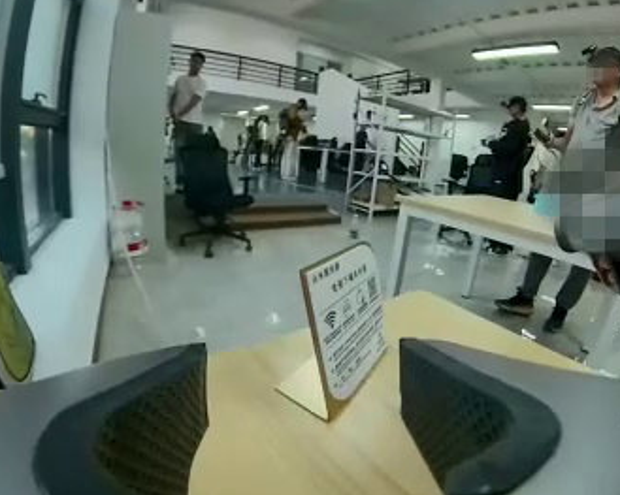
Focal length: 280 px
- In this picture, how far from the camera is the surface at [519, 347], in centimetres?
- 30.6cm or so.
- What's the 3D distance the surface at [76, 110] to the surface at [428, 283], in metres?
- Looks like 2.785m.
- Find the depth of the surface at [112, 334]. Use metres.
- I'd say 1.213m.
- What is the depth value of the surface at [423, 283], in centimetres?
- Depth: 213.2cm.
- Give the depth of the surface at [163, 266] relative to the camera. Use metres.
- Its depth is about 1.952m.
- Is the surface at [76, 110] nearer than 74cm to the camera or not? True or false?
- false
